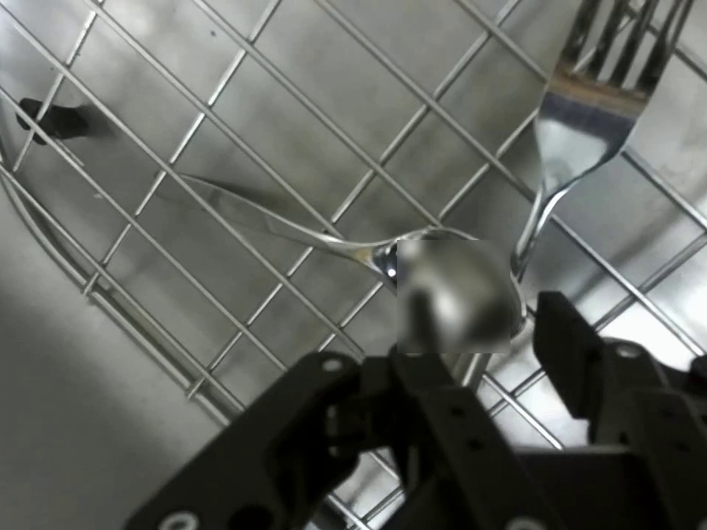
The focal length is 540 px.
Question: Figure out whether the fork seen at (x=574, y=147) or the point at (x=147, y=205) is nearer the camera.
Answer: The fork seen at (x=574, y=147).

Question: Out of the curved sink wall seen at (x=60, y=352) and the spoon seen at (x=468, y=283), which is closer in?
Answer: The spoon.

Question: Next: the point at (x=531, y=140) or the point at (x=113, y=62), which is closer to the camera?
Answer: The point at (x=531, y=140).

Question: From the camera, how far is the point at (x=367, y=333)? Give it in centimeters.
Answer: 21.2 centimeters.

